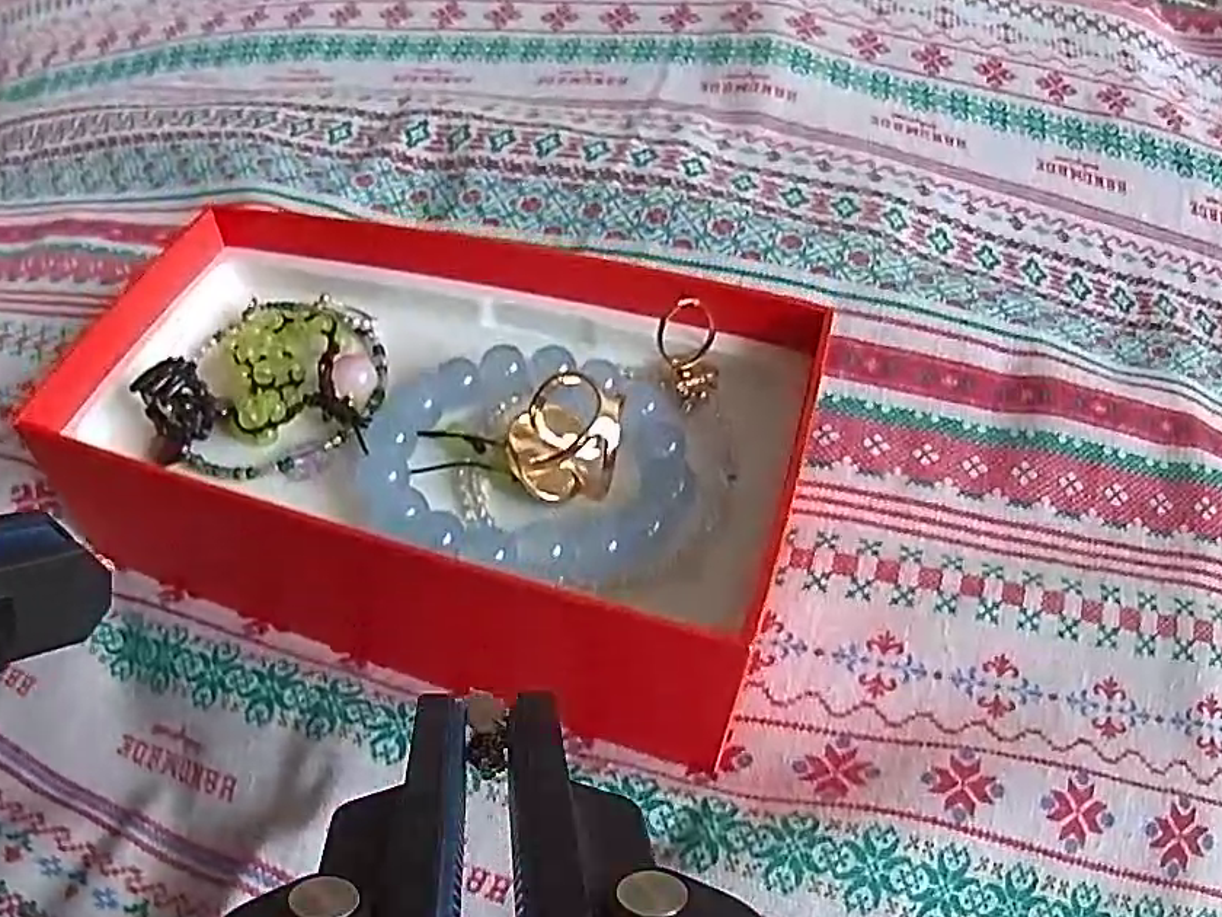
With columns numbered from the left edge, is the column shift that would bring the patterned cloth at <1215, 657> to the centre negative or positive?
negative
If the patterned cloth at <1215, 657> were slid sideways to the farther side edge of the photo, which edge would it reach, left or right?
left
